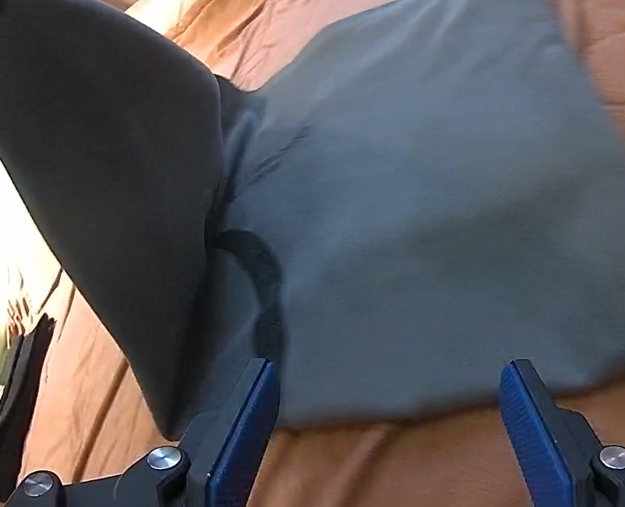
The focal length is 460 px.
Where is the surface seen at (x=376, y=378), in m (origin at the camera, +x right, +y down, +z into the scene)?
(0.026, 0.052, 0.191)

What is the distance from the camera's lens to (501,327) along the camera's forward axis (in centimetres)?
17.6

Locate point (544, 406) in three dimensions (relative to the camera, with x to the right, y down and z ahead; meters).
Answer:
(0.048, 0.033, 0.088)

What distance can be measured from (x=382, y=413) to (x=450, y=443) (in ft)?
0.099

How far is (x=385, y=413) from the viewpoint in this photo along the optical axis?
0.597 ft

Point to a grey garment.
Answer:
(456, 224)

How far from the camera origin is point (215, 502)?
0.074m

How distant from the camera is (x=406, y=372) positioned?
0.185 m

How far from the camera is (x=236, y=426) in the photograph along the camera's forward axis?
0.302ft

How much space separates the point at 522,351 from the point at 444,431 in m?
0.043

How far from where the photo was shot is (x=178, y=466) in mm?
80

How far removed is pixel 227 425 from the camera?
92 mm

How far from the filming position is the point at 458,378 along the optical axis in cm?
17.3
